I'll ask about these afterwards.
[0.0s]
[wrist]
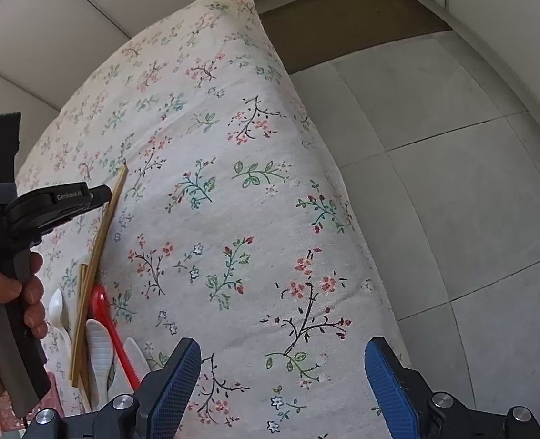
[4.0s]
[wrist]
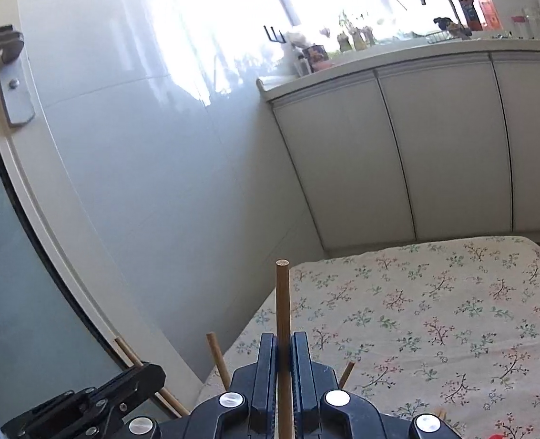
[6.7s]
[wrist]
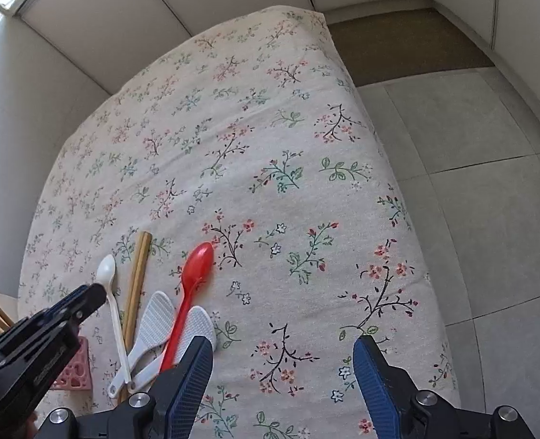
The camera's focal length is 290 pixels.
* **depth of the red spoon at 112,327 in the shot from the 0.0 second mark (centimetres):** 22.8
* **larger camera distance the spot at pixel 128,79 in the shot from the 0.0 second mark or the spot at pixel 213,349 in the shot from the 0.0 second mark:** spot at pixel 128,79 in the shot from the 0.0 second mark
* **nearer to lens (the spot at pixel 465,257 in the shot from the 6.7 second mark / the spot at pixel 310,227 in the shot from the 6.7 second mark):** spot at pixel 310,227 in the shot from the 6.7 second mark
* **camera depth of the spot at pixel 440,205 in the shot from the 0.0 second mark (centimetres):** 45.2
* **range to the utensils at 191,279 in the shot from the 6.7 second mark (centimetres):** 24.7
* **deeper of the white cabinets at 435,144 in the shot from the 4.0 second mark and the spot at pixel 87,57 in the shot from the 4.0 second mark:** white cabinets at 435,144 in the shot from the 4.0 second mark
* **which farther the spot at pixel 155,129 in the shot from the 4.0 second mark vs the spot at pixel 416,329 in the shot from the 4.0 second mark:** spot at pixel 155,129 in the shot from the 4.0 second mark
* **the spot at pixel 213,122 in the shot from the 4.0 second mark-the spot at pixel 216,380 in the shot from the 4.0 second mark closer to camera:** spot at pixel 216,380 in the shot from the 4.0 second mark
